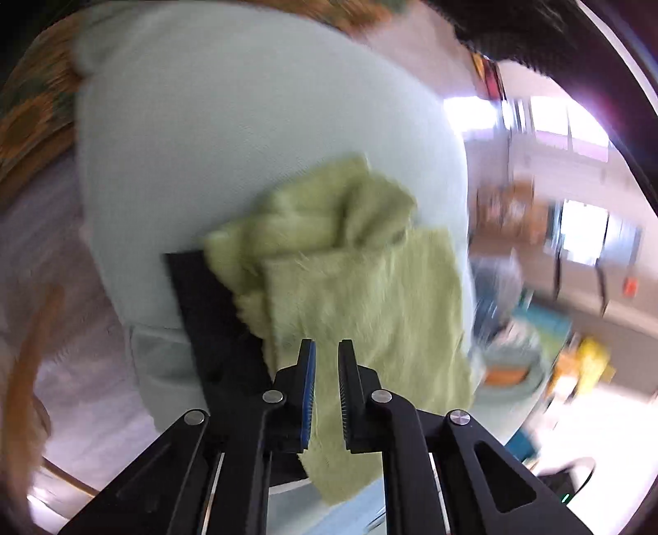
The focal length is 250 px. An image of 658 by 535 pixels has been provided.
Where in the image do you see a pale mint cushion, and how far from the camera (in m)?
(246, 123), 0.155 m

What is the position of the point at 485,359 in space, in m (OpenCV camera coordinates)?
(0.389, 0.184, 0.508)

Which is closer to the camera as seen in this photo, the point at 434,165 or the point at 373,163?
the point at 373,163

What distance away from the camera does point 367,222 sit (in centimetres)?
18.9

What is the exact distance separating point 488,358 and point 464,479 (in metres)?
0.597

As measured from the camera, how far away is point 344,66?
0.576 ft

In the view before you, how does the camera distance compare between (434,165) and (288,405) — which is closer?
(288,405)

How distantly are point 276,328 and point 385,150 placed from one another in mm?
200

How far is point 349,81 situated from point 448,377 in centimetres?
32.0

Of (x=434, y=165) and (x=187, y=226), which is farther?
(x=434, y=165)

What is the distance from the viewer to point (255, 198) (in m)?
0.174

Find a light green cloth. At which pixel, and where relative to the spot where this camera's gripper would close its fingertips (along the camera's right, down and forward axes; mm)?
[362, 296], offset (26, -25, 44)

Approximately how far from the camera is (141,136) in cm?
12.4

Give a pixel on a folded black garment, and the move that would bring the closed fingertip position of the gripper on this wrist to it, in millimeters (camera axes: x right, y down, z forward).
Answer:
(209, 312), offset (-76, -15, 27)

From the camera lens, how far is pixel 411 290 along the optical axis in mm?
218

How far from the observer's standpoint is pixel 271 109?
0.160 m

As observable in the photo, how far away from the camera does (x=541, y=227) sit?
113.3cm

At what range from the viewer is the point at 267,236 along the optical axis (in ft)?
0.492

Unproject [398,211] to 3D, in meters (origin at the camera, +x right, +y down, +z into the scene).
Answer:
(0.059, -0.058, 0.193)

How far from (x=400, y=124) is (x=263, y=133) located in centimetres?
15.9
